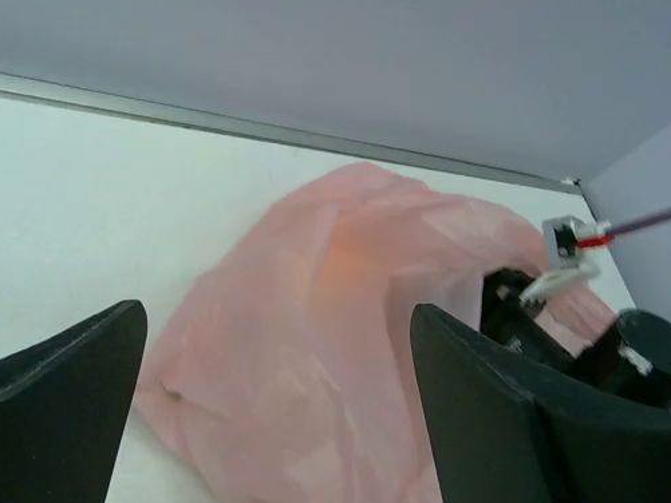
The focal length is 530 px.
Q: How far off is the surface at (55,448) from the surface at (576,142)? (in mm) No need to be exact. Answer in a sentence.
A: The vector from the surface at (576,142) to the surface at (55,448) has a length of 805 millimeters.
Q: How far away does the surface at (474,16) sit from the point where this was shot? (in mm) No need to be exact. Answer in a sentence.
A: Measured from the camera, the surface at (474,16) is 536 millimeters away.
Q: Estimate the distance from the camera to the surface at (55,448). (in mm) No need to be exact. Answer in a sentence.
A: The z-distance from the camera to the surface at (55,448) is 92 millimeters.
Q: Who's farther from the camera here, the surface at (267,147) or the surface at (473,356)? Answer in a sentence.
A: Of the surface at (267,147) and the surface at (473,356), the more remote from the camera is the surface at (267,147).
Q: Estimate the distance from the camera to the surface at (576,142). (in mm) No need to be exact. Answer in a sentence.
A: The distance between the camera and the surface at (576,142) comes out to 764 millimeters.
